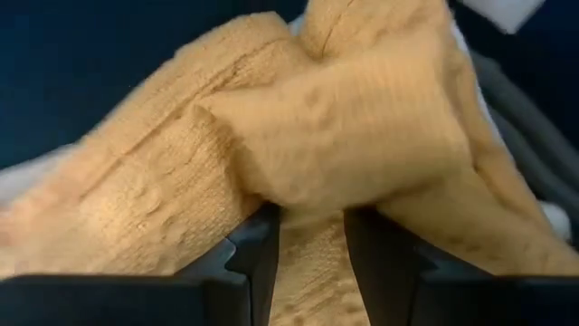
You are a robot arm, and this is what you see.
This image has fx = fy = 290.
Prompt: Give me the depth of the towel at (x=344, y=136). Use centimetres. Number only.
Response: 8.4

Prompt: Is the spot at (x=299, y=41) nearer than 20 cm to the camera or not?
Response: yes

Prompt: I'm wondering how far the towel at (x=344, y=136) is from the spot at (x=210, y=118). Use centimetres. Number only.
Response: 4.1

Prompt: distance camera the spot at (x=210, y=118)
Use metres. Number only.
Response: 0.090

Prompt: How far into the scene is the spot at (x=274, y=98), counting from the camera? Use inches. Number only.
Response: 3.4

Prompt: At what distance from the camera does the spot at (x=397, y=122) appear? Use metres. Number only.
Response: 0.082

